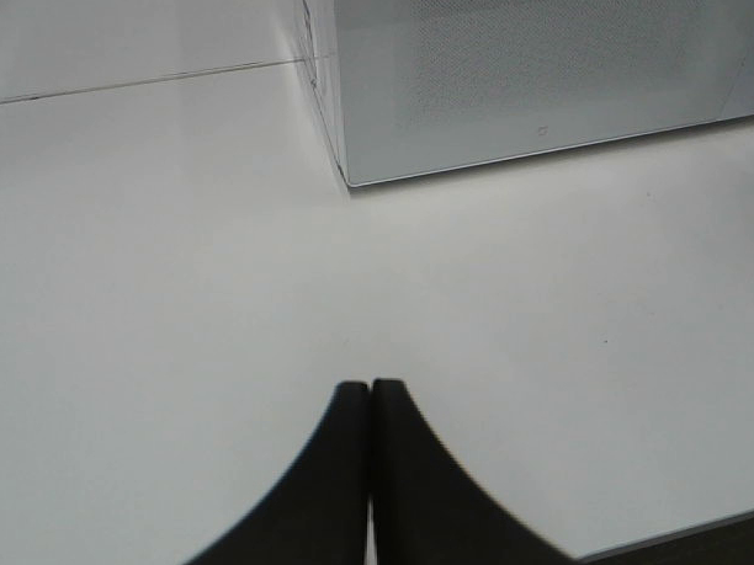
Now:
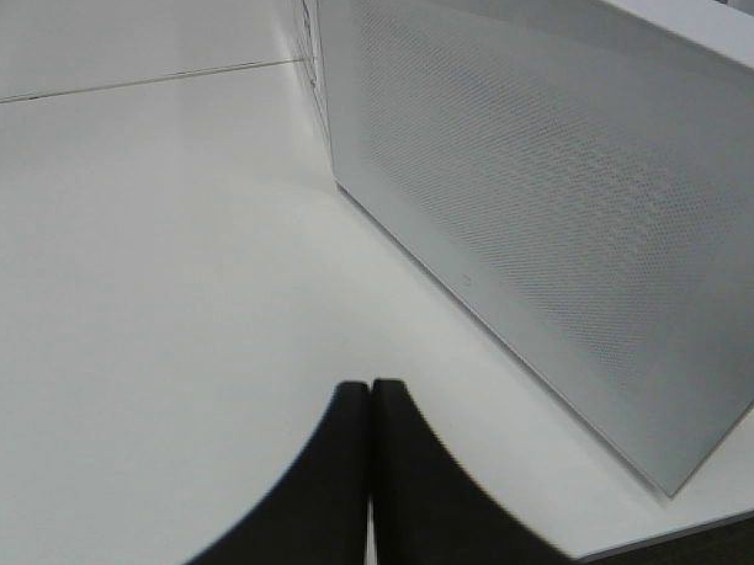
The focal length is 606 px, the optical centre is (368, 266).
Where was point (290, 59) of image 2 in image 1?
[291, 59]
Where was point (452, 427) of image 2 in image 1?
[454, 428]
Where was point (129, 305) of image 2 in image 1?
[132, 306]
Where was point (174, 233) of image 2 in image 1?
[175, 233]
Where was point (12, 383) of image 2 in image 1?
[15, 384]
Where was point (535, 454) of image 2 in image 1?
[536, 455]
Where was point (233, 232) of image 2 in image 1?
[235, 232]
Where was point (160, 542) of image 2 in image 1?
[163, 542]
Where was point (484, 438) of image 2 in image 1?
[486, 439]
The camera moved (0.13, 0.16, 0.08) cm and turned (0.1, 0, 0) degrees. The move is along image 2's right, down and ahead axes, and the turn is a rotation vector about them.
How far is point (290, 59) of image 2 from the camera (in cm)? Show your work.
Match in image 1: (291, 59)
Lens distortion: small
Corrected for the turn = (291, 59) rotated by (-0.1, 0, 0) degrees = (291, 60)
Parallax in x = 291 − 290 = 1 px, too small to triangulate
Depth by eye ≈ 65.4 cm
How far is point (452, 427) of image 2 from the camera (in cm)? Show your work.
Match in image 1: (454, 428)
Lens distortion: small
Corrected for the turn = (454, 428) rotated by (-0.1, 0, 0) degrees = (454, 429)
Parallax in x = 454 − 452 = 2 px, too small to triangulate
Depth by eye ≈ 37.4 cm
